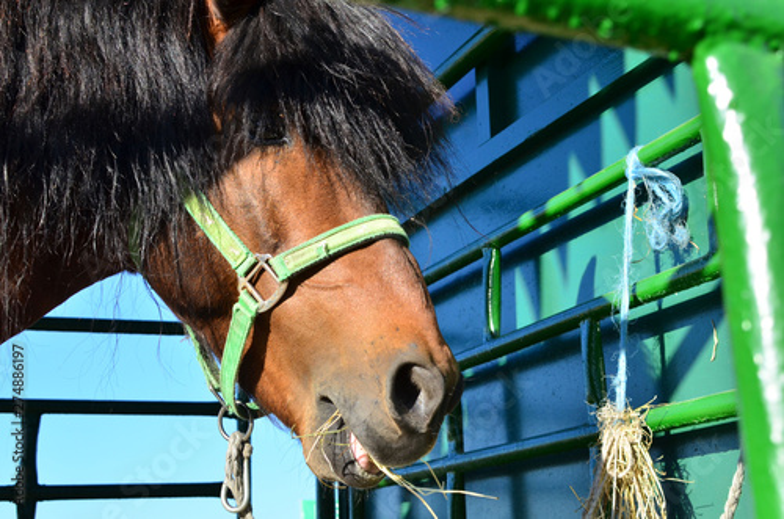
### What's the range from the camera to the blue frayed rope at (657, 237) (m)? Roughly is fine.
That's 1.80m.

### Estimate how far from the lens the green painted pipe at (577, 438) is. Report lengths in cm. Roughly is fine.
181cm, roughly.

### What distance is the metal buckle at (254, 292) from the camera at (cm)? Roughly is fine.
Estimated at 164cm.

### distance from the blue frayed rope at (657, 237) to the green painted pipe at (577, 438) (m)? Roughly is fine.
Somewhere around 0.33m.

